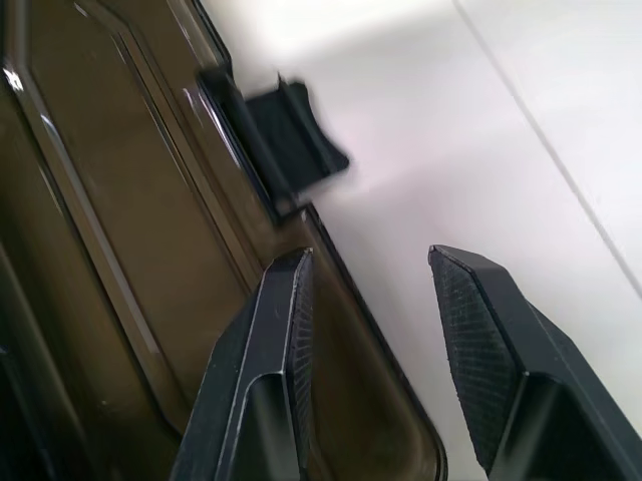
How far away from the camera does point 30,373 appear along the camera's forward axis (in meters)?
0.08

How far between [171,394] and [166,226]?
0.04 m

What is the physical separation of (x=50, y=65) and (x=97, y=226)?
0.05 metres

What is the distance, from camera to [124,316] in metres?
0.09

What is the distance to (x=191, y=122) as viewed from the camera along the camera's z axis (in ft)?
0.36

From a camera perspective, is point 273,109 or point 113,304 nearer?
point 113,304

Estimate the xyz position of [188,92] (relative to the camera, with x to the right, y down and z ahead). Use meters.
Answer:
(-0.037, -0.042, 0.113)

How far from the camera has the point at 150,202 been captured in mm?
97

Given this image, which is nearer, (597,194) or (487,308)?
(487,308)

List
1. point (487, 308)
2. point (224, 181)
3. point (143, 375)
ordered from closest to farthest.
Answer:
point (487, 308), point (143, 375), point (224, 181)

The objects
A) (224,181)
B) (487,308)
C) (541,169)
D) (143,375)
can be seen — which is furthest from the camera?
(541,169)

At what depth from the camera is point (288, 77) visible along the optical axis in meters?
0.14

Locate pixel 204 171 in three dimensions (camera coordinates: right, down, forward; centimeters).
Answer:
(-3.2, -1.9, 11.1)

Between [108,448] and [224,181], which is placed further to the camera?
[224,181]

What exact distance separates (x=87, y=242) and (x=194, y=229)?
0.02 metres

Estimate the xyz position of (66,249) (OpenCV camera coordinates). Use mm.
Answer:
(-58, 2, 90)

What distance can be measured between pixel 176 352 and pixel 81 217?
0.04 metres

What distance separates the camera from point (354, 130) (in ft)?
0.46

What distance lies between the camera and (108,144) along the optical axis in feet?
0.32

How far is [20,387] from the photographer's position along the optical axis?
0.256 ft

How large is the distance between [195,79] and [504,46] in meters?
0.13

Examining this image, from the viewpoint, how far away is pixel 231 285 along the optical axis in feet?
0.31
